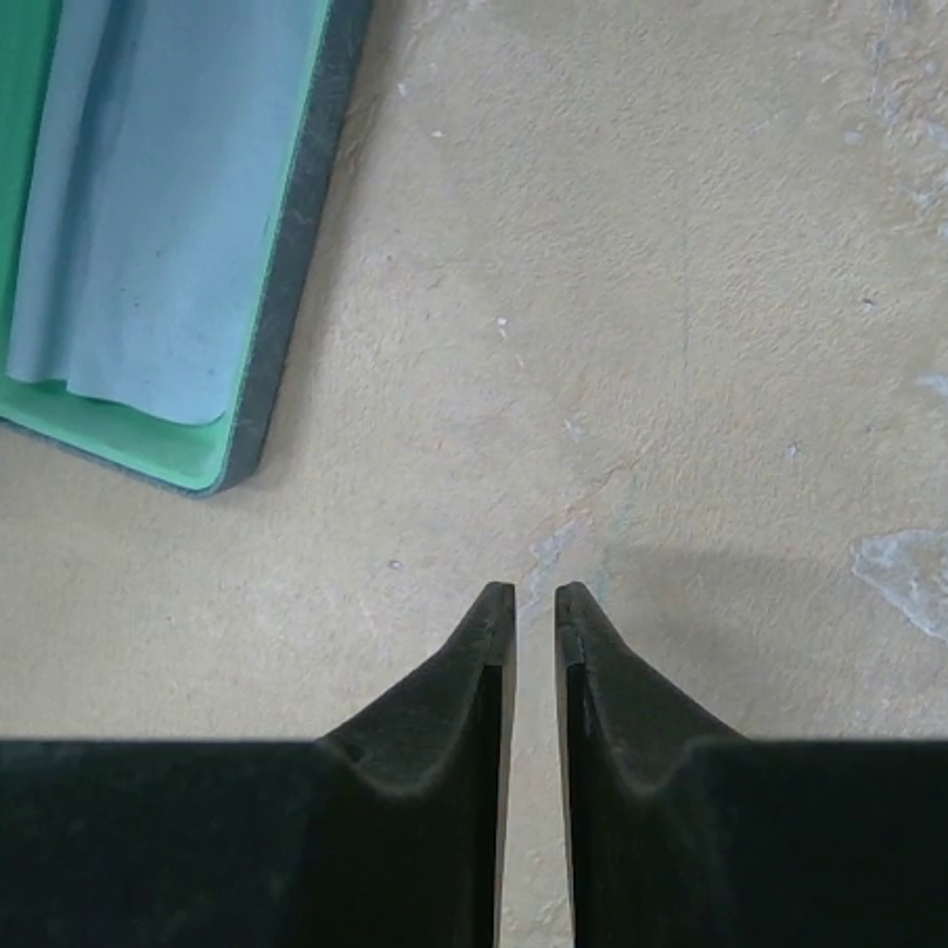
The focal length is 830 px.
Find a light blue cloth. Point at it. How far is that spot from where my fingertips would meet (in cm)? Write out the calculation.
Where the fingertips would meet: at (534, 600), depth ≈ 15.0 cm
Light blue cloth: at (176, 95), depth ≈ 17.0 cm
Ahead = object depth − fingertip depth = 17.0 − 15.0 = 2.0 cm
Right of the fingertips ≈ -7.5 cm
Down from the fingertips ≈ -10.3 cm
Distance = √(ahead² + right² + down²) = √(2.0² + (-7.5)² + (-10.3)²) = 12.9 cm
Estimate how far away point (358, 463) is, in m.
0.190
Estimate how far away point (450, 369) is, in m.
0.181
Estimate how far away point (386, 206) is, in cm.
17.7
